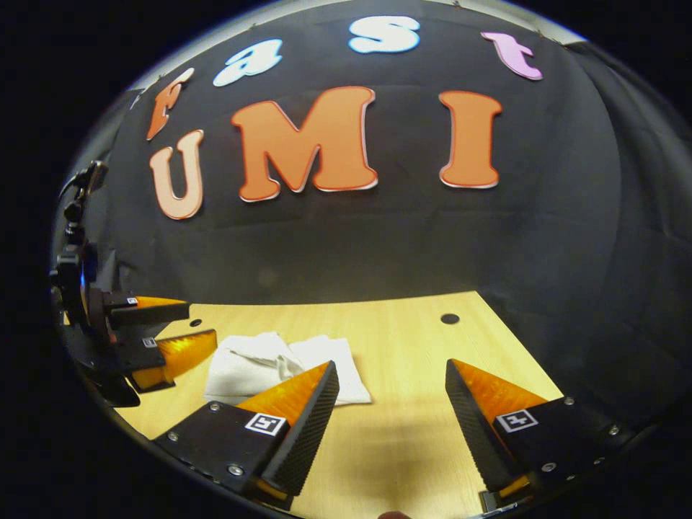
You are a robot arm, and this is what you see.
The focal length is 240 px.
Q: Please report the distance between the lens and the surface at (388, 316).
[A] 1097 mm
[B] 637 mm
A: B
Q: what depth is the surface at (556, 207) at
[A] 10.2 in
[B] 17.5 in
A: B
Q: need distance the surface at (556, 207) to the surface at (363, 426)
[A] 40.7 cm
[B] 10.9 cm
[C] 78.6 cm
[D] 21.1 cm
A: C
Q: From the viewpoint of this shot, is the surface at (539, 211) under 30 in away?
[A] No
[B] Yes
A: B
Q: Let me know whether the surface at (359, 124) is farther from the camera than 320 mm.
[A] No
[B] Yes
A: B
